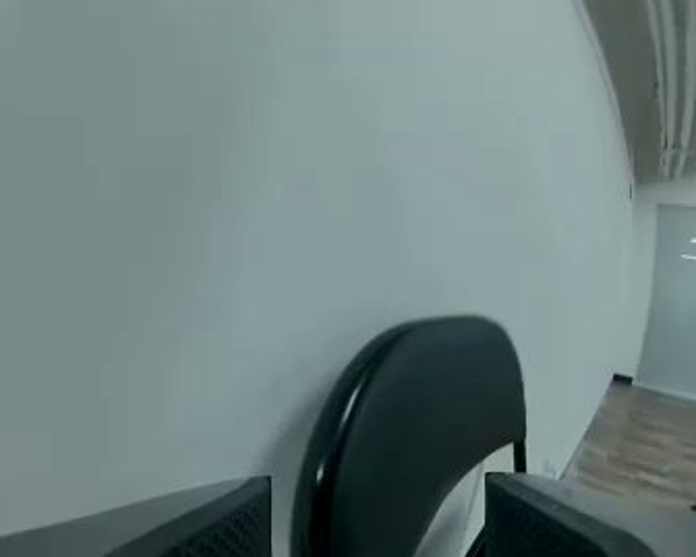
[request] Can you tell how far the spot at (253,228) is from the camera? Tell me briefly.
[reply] 0.181 metres.
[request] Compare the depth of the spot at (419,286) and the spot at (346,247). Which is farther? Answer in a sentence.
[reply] That's the spot at (419,286).
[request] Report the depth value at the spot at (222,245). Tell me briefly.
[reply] About 0.170 metres from the camera.
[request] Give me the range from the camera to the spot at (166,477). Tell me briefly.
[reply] Estimated at 0.143 metres.
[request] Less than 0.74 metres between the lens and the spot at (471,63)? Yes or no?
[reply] Yes.
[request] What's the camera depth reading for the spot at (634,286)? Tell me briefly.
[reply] 2.645 metres, roughly.
